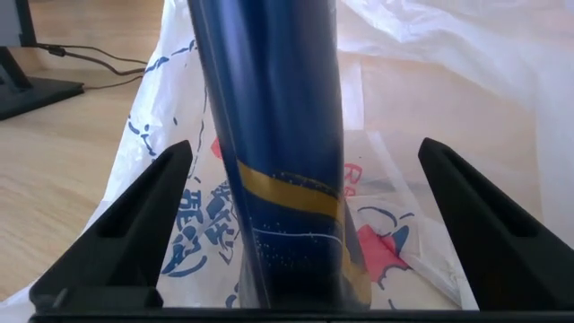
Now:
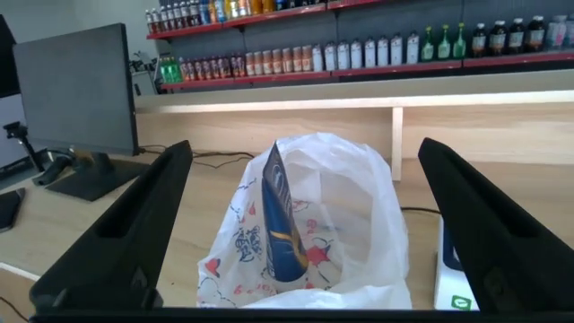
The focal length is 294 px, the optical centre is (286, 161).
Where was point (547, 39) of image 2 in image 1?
out of view
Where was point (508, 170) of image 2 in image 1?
out of view
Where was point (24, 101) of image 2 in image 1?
out of view
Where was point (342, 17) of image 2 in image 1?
out of view
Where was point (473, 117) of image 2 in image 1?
out of view
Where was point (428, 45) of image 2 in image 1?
out of view
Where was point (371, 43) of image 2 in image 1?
out of view
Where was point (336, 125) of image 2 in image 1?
hidden
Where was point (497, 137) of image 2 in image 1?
out of view
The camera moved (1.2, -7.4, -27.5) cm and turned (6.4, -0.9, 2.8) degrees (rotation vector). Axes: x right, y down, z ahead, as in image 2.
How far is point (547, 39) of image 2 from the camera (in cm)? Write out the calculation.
Match in image 1: out of view, so can't triangulate
Estimated depth ≈ 165.9 cm
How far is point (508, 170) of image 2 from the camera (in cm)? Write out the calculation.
Match in image 1: out of view, so can't triangulate
Estimated depth ≈ 59.2 cm
